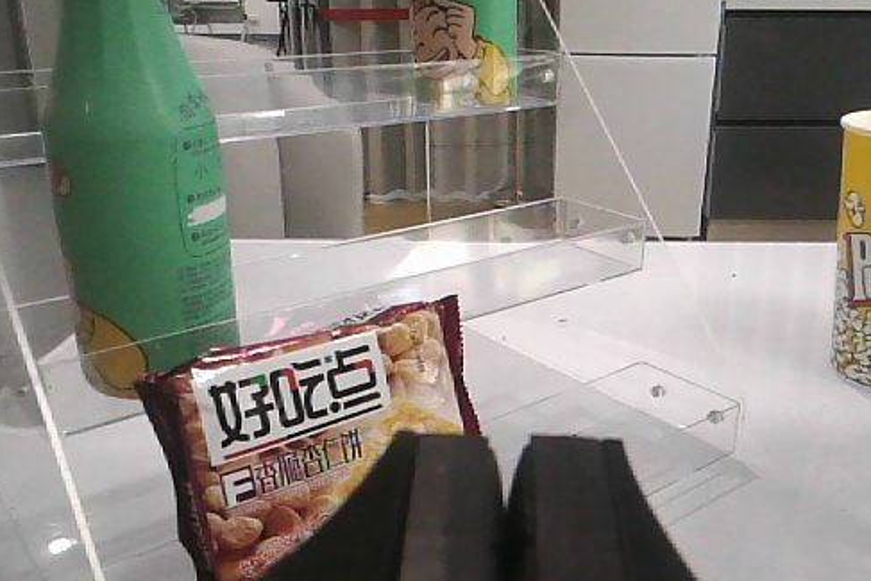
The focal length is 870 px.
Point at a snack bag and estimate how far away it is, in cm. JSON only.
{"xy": [270, 428], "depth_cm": 34.8}
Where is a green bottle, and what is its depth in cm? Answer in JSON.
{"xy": [133, 127], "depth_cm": 33.3}
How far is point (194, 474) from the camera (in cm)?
33.4
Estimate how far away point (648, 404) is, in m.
0.584
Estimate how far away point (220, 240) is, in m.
0.373
